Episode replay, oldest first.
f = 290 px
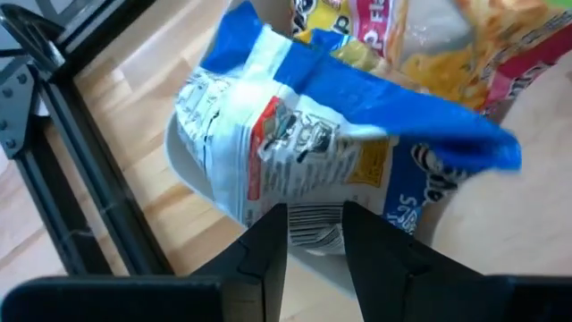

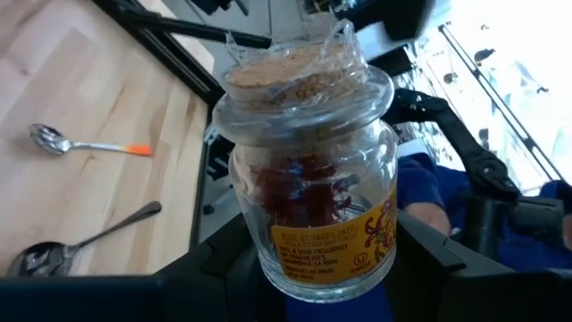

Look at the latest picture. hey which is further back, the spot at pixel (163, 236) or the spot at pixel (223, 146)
spot at pixel (223, 146)

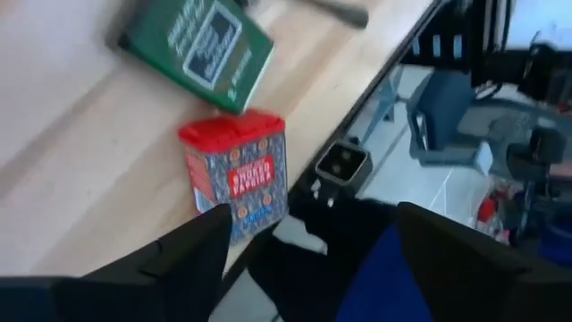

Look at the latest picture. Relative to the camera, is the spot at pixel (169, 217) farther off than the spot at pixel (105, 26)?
yes

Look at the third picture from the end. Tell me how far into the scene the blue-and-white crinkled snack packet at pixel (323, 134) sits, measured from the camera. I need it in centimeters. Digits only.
7.7

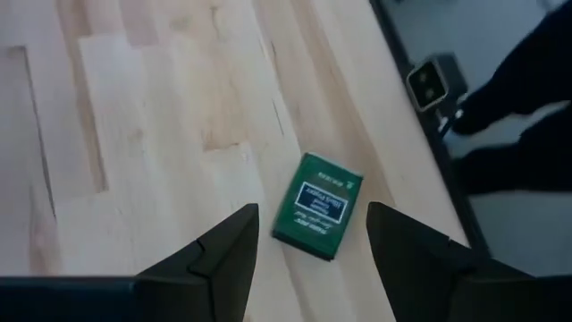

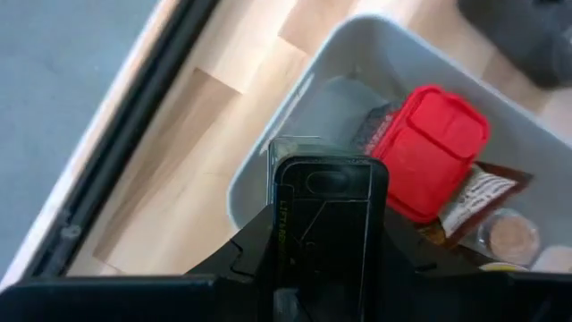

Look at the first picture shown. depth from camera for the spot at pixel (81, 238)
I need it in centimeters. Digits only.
24.3

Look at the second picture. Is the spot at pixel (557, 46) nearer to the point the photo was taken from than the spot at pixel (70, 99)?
no

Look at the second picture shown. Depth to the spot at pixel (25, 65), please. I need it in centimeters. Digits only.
34.4

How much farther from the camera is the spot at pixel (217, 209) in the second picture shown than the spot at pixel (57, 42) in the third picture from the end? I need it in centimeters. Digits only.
168.4

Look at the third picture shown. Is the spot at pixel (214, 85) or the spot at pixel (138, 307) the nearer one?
spot at pixel (138, 307)

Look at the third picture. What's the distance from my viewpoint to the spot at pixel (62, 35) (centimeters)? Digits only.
14.2

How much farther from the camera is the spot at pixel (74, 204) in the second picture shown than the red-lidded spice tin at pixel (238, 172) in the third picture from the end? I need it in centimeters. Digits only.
14.6

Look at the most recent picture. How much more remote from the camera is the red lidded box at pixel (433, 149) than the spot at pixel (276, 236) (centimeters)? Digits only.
7.1

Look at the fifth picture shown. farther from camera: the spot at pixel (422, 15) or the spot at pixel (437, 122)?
spot at pixel (422, 15)

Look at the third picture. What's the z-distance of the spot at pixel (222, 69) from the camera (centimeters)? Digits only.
17.6

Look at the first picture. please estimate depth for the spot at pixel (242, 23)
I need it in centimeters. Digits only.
10.4

